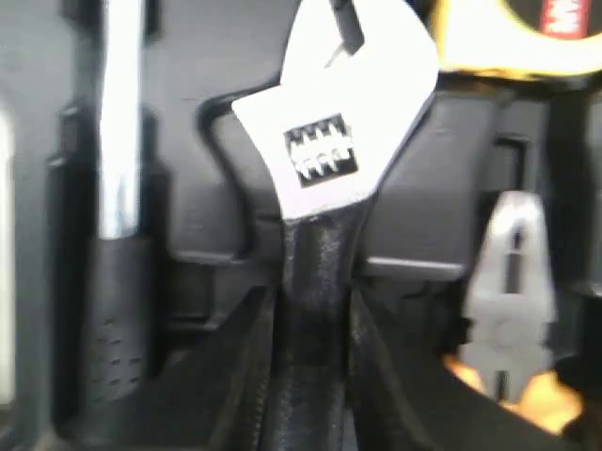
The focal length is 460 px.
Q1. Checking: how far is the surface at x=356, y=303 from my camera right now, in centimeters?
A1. 10.8 centimeters from the camera.

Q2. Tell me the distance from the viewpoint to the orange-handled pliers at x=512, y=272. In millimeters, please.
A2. The orange-handled pliers at x=512, y=272 sits about 128 millimeters away.

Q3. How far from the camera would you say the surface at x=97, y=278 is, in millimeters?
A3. About 121 millimeters.

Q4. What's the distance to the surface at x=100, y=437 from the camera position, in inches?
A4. Maybe 2.1 inches.

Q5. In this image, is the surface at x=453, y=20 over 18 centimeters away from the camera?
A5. no

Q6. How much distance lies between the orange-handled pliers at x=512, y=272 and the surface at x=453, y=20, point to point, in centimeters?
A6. It comes to 6.8 centimeters.

